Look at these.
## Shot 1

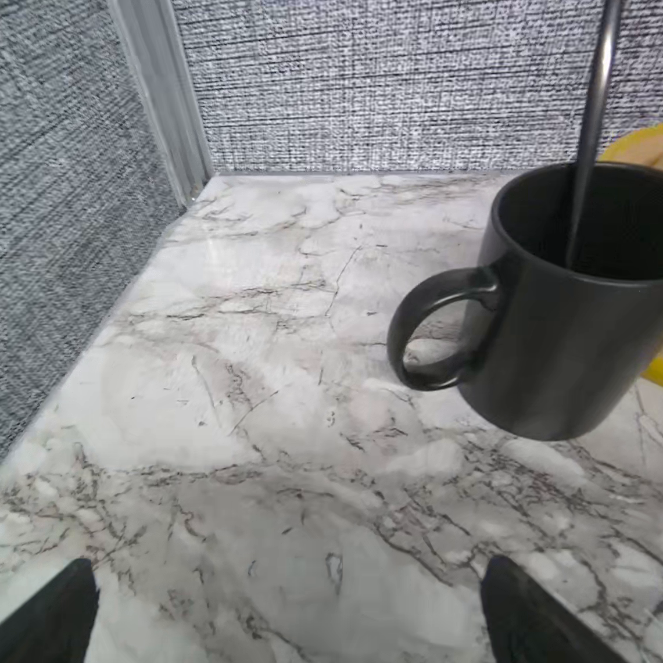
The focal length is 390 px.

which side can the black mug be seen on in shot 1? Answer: right
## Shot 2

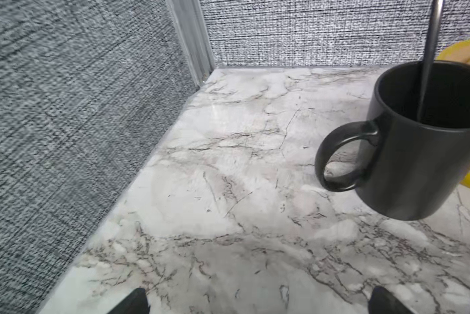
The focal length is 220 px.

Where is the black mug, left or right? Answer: right
